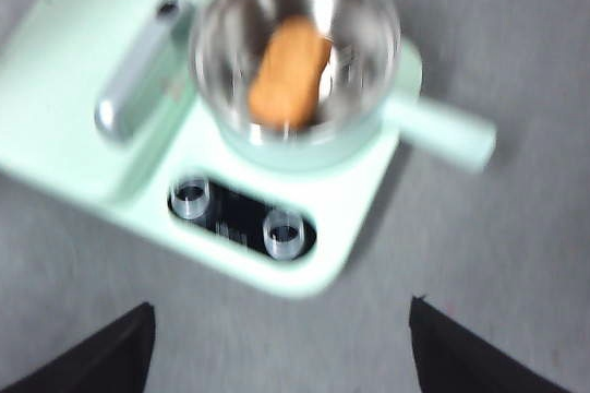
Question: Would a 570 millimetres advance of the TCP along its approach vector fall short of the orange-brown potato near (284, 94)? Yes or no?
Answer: no

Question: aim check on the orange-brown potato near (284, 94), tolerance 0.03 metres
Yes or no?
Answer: yes

